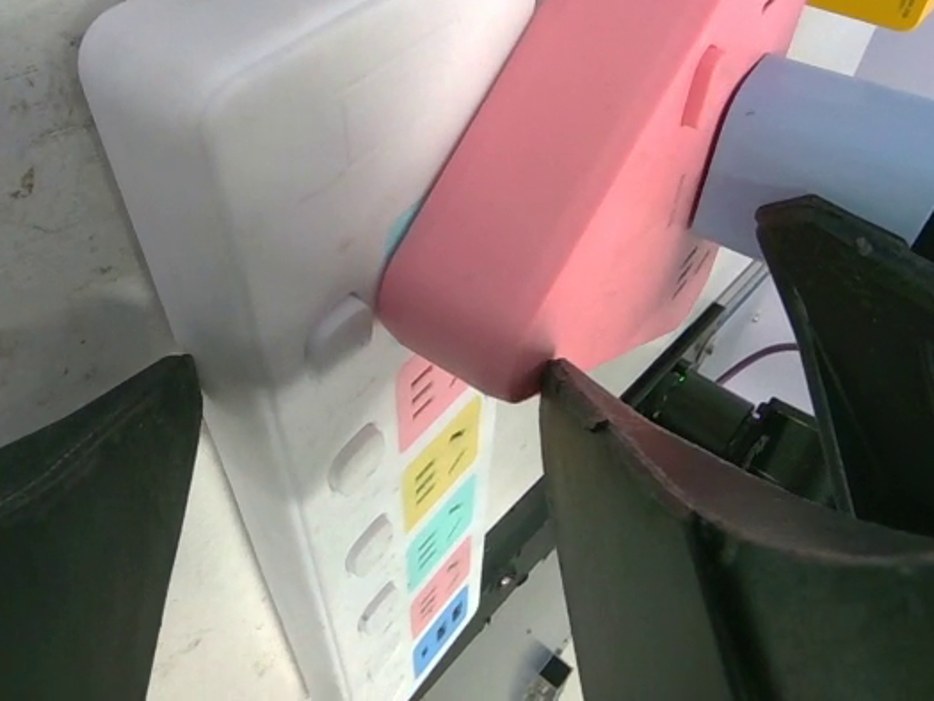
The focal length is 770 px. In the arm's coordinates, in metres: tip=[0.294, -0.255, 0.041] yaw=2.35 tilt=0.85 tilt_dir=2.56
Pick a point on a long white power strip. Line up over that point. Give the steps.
Long white power strip: at (283, 82)
Going straight down, the gripper lands at: (356, 364)
Gap right in the picture ≈ -0.012 m
Gap up in the picture ≈ 0.065 m
Picture right, in the arm's axes = (cos(yaw), sin(yaw)) = (cos(2.35), sin(2.35)) = (-0.703, 0.711)
Picture up, in the arm's axes = (-sin(yaw), cos(yaw)) = (-0.711, -0.703)
Move = gap right × picture right + gap up × picture up = -0.012 × (-0.703, 0.711) + 0.065 × (-0.711, -0.703) = (-0.038, -0.054) m
Target = tip + move = (0.294, -0.255) + (-0.038, -0.054) = (0.256, -0.309) m
Length of the move = √((-0.038)² + (-0.054)²) = 0.066 m
Lined up to begin with (within 0.02 m)? 0.066 ≥ 0.02, so no
